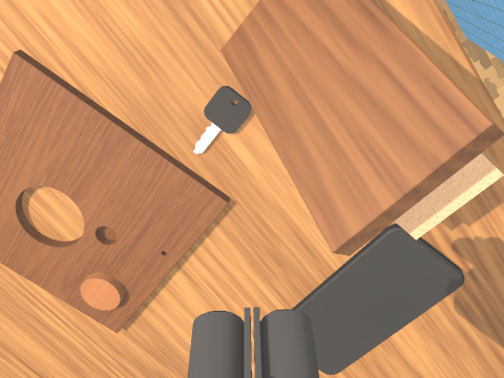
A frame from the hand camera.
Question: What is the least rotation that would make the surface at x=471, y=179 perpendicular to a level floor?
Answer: Approximately 90°

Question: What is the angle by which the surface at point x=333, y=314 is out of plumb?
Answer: Approximately 90°

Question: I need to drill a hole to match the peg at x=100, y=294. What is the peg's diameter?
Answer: Approximately 32 mm

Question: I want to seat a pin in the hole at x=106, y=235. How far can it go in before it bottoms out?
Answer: Approximately 7 mm

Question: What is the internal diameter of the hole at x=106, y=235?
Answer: Approximately 17 mm

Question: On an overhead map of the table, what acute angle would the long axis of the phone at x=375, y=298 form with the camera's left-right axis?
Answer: Approximately 53°

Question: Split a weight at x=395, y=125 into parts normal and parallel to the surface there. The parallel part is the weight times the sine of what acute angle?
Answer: Approximately 52°

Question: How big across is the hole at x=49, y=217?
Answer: Approximately 53 mm

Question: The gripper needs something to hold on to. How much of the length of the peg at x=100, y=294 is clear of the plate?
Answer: Approximately 7 mm

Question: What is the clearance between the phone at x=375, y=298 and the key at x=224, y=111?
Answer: Approximately 119 mm

